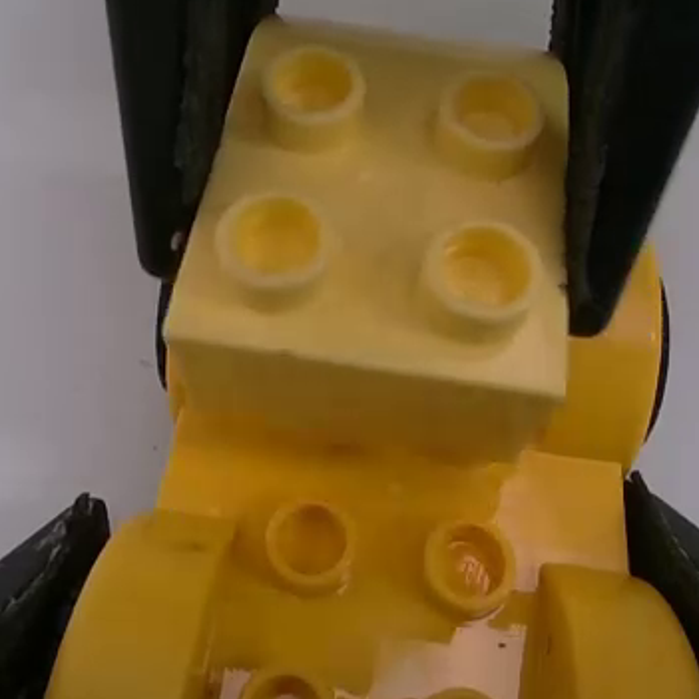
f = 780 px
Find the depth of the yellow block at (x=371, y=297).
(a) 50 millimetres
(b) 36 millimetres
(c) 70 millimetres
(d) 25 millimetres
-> c
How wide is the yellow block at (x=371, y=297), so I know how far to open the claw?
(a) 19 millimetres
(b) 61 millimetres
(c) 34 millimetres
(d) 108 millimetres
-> c
